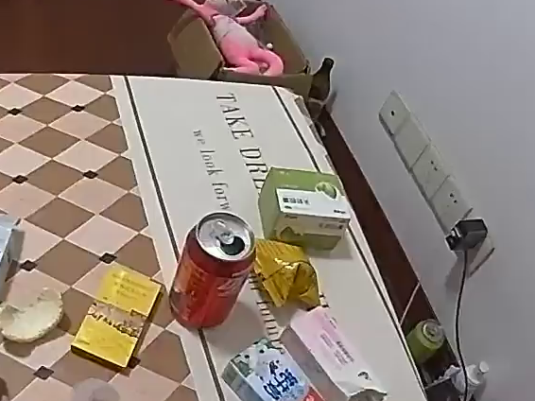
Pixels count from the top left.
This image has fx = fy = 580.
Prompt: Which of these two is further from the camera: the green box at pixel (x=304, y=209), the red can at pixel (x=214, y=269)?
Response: the green box

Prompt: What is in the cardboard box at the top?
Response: It is a pink stuffed toy.

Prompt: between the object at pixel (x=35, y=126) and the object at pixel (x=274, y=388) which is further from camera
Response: the object at pixel (x=35, y=126)

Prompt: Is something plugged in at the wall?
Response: Yes, a black adapter.

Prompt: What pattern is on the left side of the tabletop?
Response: It has a brown and cream diamond checkered pattern.

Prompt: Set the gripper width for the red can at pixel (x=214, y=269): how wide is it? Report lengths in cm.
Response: ~6.4 centimetres

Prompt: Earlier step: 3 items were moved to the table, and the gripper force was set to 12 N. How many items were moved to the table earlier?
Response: 3 items were moved to the table.

